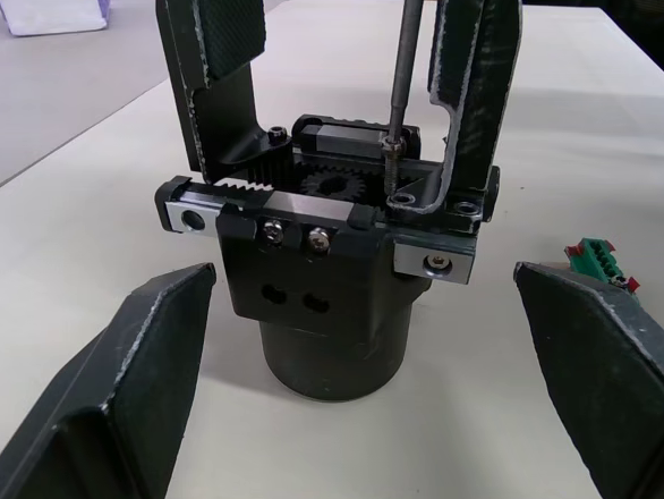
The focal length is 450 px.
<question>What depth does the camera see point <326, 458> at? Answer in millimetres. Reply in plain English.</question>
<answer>Point <326, 458> appears at a camera distance of 121 millimetres.</answer>
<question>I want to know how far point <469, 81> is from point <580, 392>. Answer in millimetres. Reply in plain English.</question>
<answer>The Euclidean distance from point <469, 81> to point <580, 392> measures 56 millimetres.</answer>
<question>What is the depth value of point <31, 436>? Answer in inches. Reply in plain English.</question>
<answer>In this image, the depth of point <31, 436> is roughly 2 inches.</answer>
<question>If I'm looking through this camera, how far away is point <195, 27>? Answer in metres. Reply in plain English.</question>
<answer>From the viewpoint of this photo, point <195, 27> is 0.08 metres away.</answer>
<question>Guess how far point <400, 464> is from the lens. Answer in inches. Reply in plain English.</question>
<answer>The estimated depth of point <400, 464> from the camera is 5 inches.</answer>
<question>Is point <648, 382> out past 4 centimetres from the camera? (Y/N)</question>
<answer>Y</answer>
